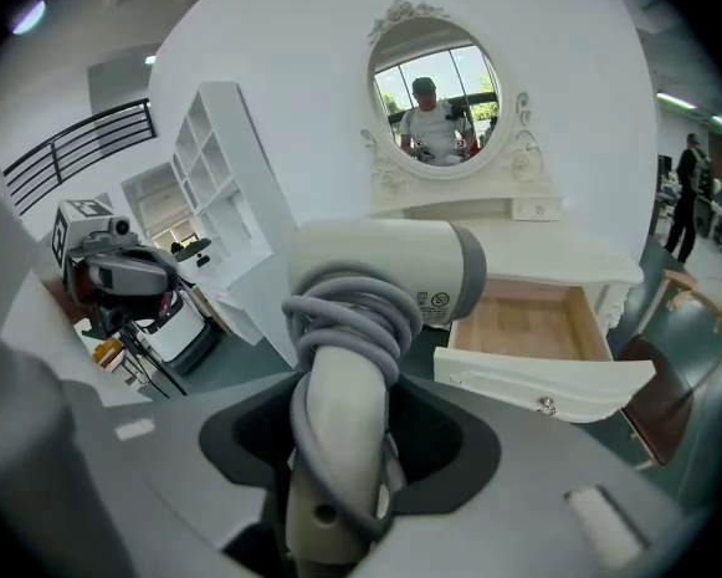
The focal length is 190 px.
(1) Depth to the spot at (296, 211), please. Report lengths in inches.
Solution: 45.9
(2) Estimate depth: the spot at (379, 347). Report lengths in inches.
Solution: 3.1
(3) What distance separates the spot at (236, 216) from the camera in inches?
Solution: 58.9
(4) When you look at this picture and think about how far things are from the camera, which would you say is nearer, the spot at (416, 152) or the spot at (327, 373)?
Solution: spot at (327, 373)
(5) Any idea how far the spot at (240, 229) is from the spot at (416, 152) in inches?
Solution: 64.7
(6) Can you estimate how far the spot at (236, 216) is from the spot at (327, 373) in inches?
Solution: 77.5
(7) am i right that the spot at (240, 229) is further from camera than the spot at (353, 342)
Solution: Yes.
